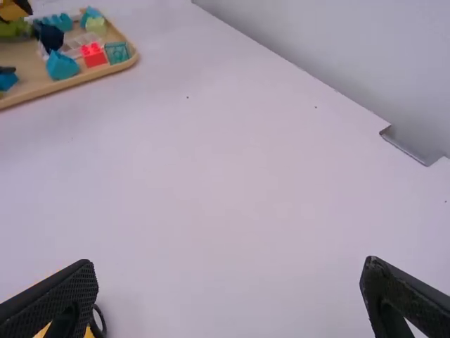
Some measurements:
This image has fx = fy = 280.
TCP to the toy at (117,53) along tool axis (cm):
39.5
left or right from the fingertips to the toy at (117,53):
left
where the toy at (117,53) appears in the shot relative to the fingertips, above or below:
above
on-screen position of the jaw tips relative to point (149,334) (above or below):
above
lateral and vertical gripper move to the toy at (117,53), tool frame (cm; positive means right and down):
[-17.1, -5.3]
